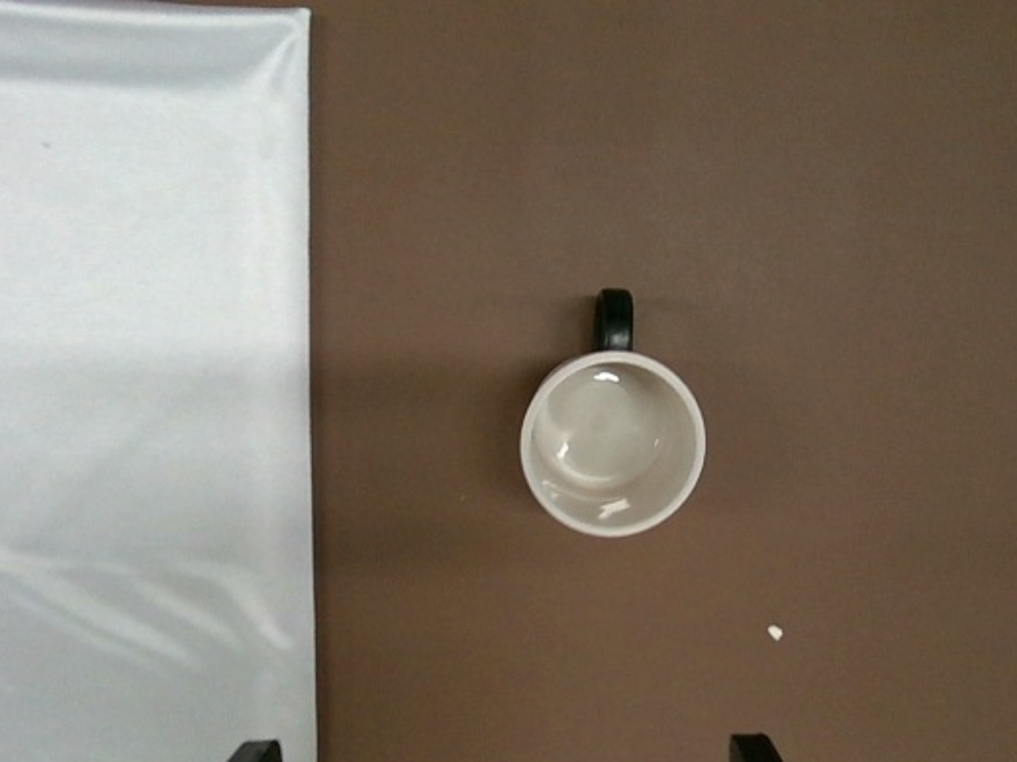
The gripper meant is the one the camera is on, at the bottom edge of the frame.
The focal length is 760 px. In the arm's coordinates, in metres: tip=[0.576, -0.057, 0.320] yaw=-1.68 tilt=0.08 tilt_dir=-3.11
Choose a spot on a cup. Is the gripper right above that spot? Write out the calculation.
Cup: at (614, 435)
Where the gripper would land: (531, 469)
Offset right in the image ≈ 0.051 m
Offset up in the image ≈ 0.021 m
Image right, in the arm's axes = (cos(yaw), sin(yaw)) = (cos(-1.68), sin(-1.68)) = (-0.109, -0.994)
Image up, in the arm's axes = (-sin(yaw), cos(yaw)) = (0.994, -0.109)
Move = offset right · image right + offset up · image up = 0.051 · (-0.109, -0.994) + 0.021 · (0.994, -0.109) = (0.015, -0.053) m
New position = tip + move = (0.576, -0.057) + (0.015, -0.053) = (0.591, -0.110) m
Distance to move = √(0.015² + (-0.053)²) = 0.055 m
Lined up (within 0.02 m)? 0.055 ≥ 0.02, so no
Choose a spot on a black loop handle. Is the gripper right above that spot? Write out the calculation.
Black loop handle: at (614, 318)
Where the gripper would land: (531, 469)
Offset right in the image ≈ 0.048 m
Offset up in the image ≈ 0.092 m
Image right, in the arm's axes = (cos(yaw), sin(yaw)) = (cos(-1.68), sin(-1.68)) = (-0.109, -0.994)
Image up, in the arm's axes = (-sin(yaw), cos(yaw)) = (0.994, -0.109)
Move = offset right · image right + offset up · image up = 0.048 · (-0.109, -0.994) + 0.092 · (0.994, -0.109) = (0.086, -0.058) m
New position = tip + move = (0.576, -0.057) + (0.086, -0.058) = (0.662, -0.115) m
Distance to move = √(0.086² + (-0.058)²) = 0.104 m
Lined up (within 0.02 m)? 0.104 ≥ 0.02, so no
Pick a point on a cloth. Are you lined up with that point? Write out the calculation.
Cloth: at (120, 612)
Where the gripper would land: (531, 469)
Offset right in the image ≈ -0.270 m
Offset up in the image ≈ -0.091 m
Image right, in the arm's axes = (cos(yaw), sin(yaw)) = (cos(-1.68), sin(-1.68)) = (-0.109, -0.994)
Image up, in the arm's axes = (-sin(yaw), cos(yaw)) = (0.994, -0.109)
Move = offset right · image right + offset up · image up = -0.270 · (-0.109, -0.994) + (-0.091) · (0.994, -0.109) = (-0.061, 0.278) m
New position = tip + move = (0.576, -0.057) + (-0.061, 0.278) = (0.515, 0.221) m
Distance to move = √((-0.061)² + 0.278²) = 0.285 m
Lined up (within 0.02 m)? 0.285 ≥ 0.02, so no
